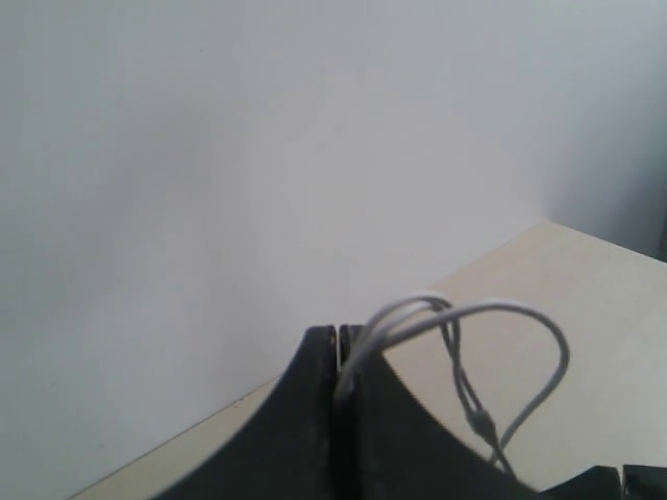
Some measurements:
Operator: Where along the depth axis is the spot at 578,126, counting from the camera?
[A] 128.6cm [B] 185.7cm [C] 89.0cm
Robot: C
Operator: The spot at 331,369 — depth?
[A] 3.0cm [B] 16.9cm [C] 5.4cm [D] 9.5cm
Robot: D
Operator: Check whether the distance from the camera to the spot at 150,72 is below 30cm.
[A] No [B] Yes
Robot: A
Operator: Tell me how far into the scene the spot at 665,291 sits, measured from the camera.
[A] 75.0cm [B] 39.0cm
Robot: A
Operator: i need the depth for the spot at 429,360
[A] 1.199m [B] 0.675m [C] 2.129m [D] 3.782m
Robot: B
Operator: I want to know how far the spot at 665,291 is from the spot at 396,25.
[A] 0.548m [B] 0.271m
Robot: A
